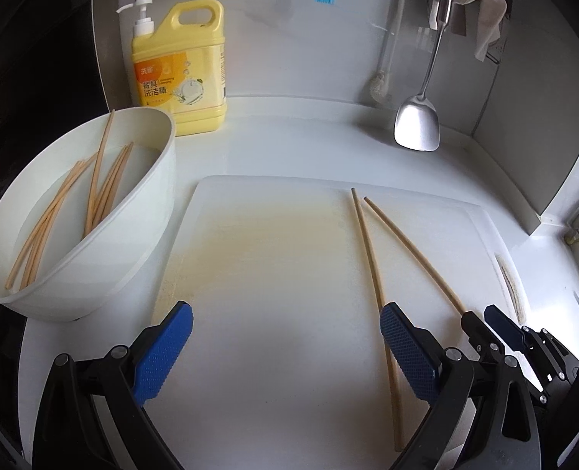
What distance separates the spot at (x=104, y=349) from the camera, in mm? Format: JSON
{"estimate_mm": 127}

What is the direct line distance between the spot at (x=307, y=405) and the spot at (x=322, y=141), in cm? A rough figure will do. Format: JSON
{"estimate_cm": 33}

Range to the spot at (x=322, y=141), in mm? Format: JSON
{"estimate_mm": 333}

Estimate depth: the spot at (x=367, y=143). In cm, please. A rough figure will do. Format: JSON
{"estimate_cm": 35}

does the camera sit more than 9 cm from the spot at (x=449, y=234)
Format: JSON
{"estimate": true}

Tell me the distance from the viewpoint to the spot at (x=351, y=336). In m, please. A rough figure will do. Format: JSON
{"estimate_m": 0.15}

